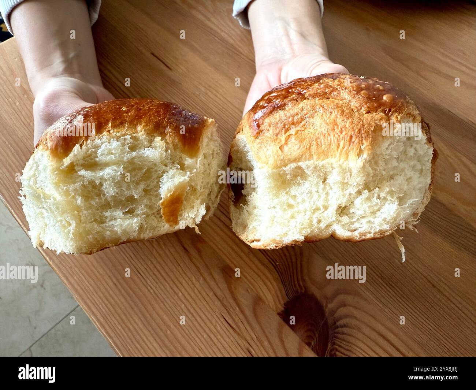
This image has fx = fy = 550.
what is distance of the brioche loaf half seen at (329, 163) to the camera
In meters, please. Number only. 0.32
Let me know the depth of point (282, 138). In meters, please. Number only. 0.33
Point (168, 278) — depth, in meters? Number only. 0.41
